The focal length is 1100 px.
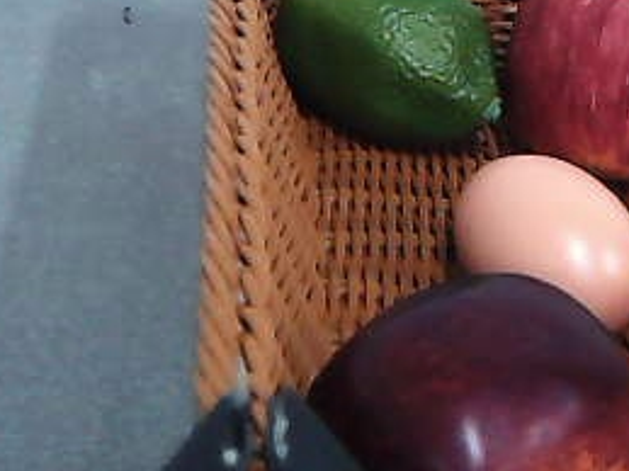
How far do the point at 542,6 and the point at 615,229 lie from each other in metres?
0.092

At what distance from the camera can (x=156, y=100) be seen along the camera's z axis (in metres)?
0.405

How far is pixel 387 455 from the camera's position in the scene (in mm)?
206

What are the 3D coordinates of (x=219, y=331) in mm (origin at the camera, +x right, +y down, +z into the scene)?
(-18, 19, 214)

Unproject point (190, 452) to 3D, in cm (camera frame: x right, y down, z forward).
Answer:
(-1.2, 2.1, 11.0)

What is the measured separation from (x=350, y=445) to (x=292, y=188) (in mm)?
112

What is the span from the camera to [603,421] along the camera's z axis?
208mm

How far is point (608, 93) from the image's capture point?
1.103 ft

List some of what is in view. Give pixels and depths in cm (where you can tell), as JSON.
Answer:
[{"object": "dark red apple", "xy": [494, 418], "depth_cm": 20.2}, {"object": "red-yellow apple", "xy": [625, 61], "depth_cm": 33.2}, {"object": "tan egg", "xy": [552, 239], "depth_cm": 28.2}, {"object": "wicker basket", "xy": [287, 212]}]

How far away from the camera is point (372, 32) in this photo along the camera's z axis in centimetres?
34.6

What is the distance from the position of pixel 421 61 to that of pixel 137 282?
0.366 feet

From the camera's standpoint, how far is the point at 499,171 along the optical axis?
12.02 inches

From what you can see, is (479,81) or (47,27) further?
(47,27)

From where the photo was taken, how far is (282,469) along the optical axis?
0.107 metres

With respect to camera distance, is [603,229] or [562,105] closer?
[603,229]

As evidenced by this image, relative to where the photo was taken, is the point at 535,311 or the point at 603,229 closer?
the point at 535,311

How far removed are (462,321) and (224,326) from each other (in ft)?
0.151

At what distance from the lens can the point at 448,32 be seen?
34.8cm
